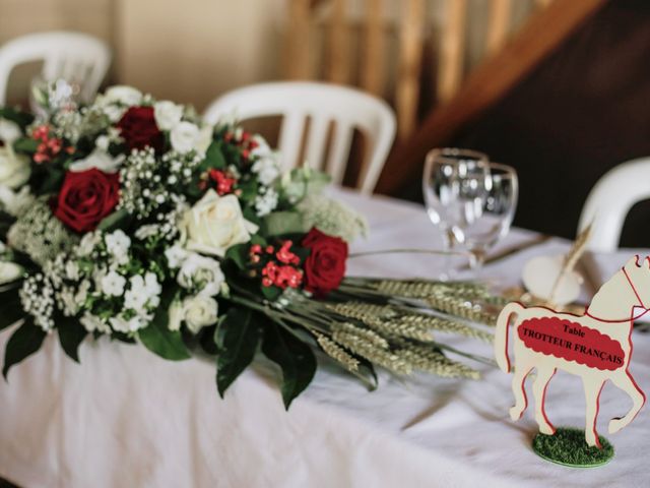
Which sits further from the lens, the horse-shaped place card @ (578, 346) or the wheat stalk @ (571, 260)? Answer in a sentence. For the wheat stalk @ (571, 260) versus the horse-shaped place card @ (578, 346), the deeper object is the wheat stalk.
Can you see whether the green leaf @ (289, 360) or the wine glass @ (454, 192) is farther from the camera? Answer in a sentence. Of the green leaf @ (289, 360) and the wine glass @ (454, 192), the one with the larger depth is the wine glass.
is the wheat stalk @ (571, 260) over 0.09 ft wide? no
